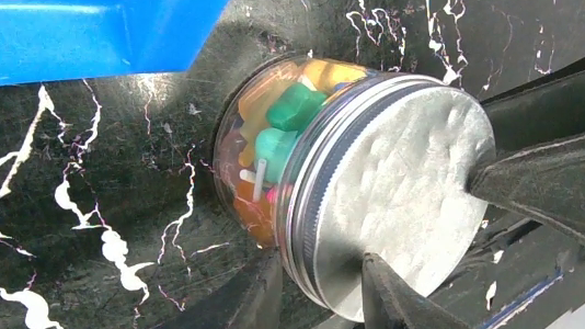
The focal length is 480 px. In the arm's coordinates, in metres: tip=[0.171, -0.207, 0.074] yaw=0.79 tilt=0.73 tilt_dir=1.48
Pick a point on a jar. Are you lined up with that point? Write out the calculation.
Jar: pixel (249, 173)
Where the gripper would land if lowered vertically: (319, 261)
Error right in the image ≈ -0.010 m
Error up in the image ≈ 0.024 m
Image right, in the arm's axes = (cos(yaw), sin(yaw)) = (cos(0.79), sin(0.79)) = (0.704, 0.710)
Image up, in the arm's axes = (-sin(yaw), cos(yaw)) = (-0.710, 0.704)
Move = error right × image right + error up × image up = -0.010 × (0.704, 0.710) + 0.024 × (-0.710, 0.704) = (-0.024, 0.010) m
New position = tip + move = (0.171, -0.207) + (-0.024, 0.010) = (0.147, -0.197) m
Length of the move = √((-0.024)² + 0.010²) = 0.026 m
Lined up (within 0.02 m)? 0.026 ≥ 0.02, so no
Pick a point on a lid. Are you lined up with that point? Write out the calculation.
Lid: pixel (397, 195)
Where the gripper would land if lowered vertically: (319, 261)
Error right in the image ≈ 0.023 m
Error up in the image ≈ 0.021 m
Image right, in the arm's axes = (cos(yaw), sin(yaw)) = (cos(0.79), sin(0.79)) = (0.704, 0.710)
Image up, in the arm's axes = (-sin(yaw), cos(yaw)) = (-0.710, 0.704)
Move = error right × image right + error up × image up = 0.023 × (0.704, 0.710) + 0.021 × (-0.710, 0.704) = (0.001, 0.031) m
New position = tip + move = (0.171, -0.207) + (0.001, 0.031) = (0.172, -0.176) m
Length of the move = √(0.001² + 0.031²) = 0.031 m
Lined up (within 0.02 m)? 0.031 ≥ 0.02, so no
